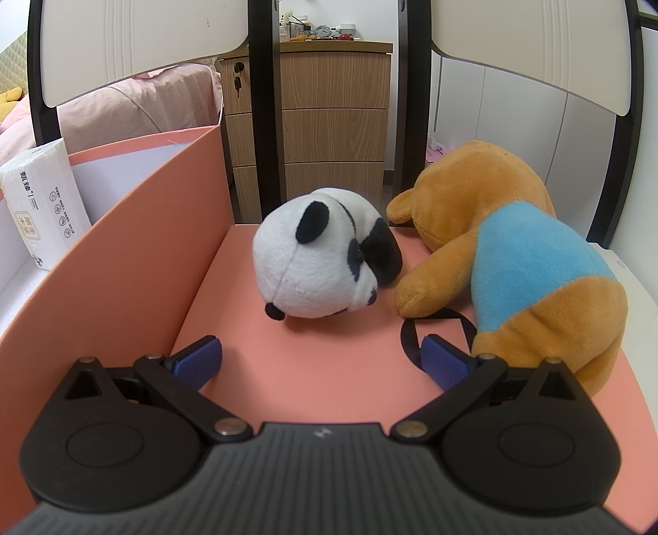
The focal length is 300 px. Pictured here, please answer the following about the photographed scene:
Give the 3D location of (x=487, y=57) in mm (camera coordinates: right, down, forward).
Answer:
(150, -185, 195)

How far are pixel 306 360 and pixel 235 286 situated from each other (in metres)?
0.074

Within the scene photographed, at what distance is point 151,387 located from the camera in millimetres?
69

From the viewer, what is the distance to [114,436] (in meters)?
0.043

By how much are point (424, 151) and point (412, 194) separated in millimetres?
63

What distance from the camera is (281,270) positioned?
12.8 centimetres

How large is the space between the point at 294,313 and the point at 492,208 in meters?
0.125

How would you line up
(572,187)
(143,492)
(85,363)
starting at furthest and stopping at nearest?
(572,187) → (85,363) → (143,492)

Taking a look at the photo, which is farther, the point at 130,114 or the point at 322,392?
the point at 130,114

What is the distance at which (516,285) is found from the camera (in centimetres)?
10.8

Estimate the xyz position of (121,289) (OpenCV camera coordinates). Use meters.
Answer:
(-0.088, 0.010, 0.116)

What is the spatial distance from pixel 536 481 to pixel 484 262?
11.4 cm

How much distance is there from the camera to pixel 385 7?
0.771m

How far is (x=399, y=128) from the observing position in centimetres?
25.3

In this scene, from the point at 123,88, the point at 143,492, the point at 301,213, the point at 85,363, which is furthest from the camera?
the point at 123,88

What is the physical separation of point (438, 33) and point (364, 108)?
0.505m

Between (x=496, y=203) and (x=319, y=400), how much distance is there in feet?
0.468

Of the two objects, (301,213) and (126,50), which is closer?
(301,213)

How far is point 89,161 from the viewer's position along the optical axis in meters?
0.240

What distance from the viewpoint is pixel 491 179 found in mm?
158

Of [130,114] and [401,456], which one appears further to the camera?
[130,114]

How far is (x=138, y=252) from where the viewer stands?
13.0cm

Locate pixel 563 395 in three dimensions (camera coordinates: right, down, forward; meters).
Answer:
(0.070, 0.037, 0.061)
